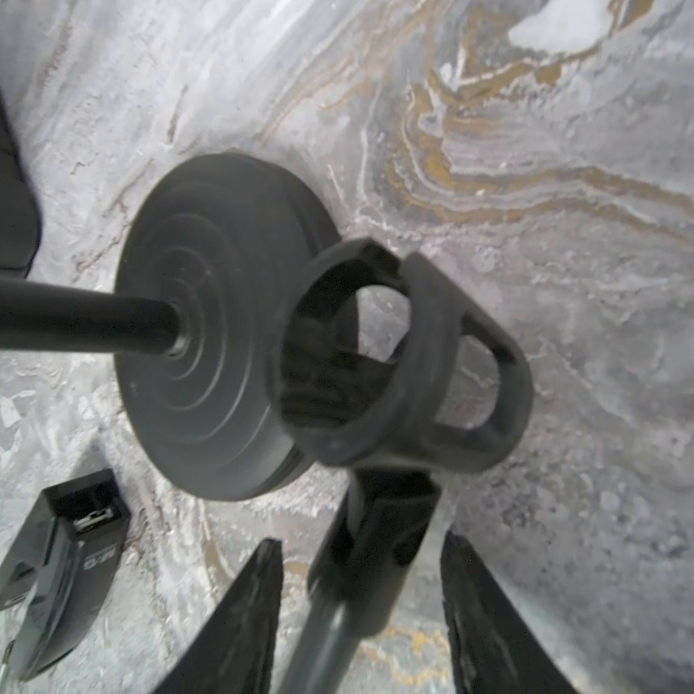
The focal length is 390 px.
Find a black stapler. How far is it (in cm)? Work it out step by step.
Location: (65, 553)
Opposite edges: (9, 549), (103, 600)
Apparent size = sqrt((103 - 9)^2 + (600 - 549)^2) = 107 px
Actual size: about 5.0 cm
Distance = focal length * actual size / apparent size = 390 * 5.0 / 107 = 18.2 cm
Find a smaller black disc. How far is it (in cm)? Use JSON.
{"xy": [230, 225], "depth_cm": 12.3}
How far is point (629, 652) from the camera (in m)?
0.083
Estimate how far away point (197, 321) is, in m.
0.128
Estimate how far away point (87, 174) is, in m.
0.210
